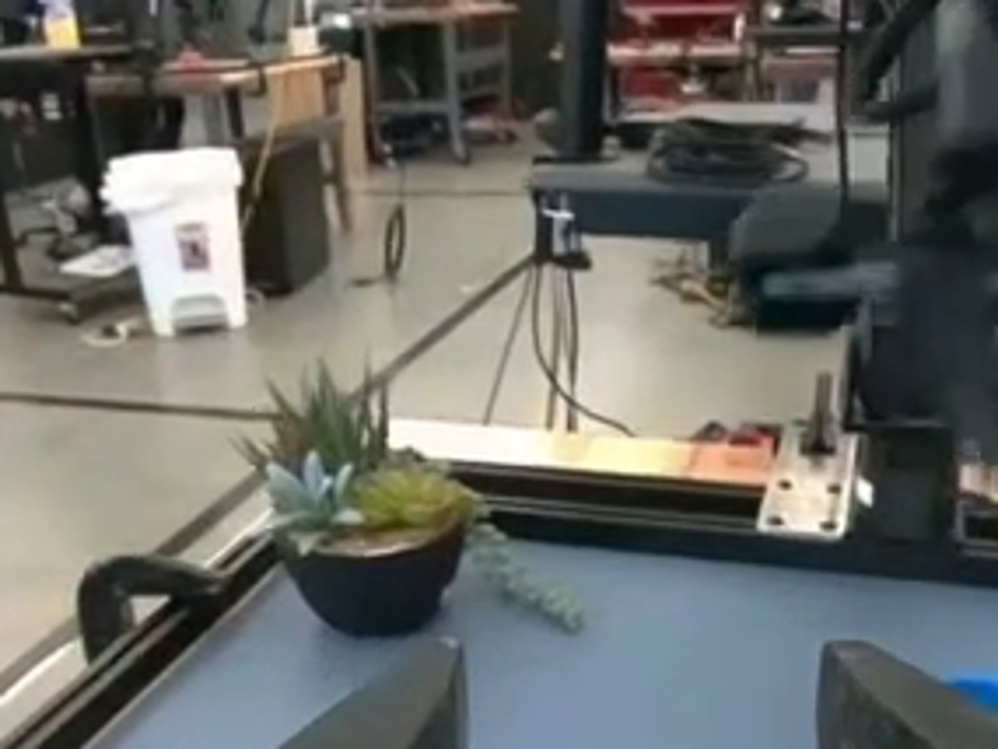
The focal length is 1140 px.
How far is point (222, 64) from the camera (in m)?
4.584
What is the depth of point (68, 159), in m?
4.888
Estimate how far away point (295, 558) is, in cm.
57.5
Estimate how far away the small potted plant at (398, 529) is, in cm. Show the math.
True size: about 9.8 cm
Endpoints: (313, 610), (451, 481)
Size in pixels = sqrt((451 - 313)^2 + (610 - 481)^2) = 189 px
Distance from the camera = focal length * true size / size in pixels = 1140 * 9.8 / 189 = 59.1 cm
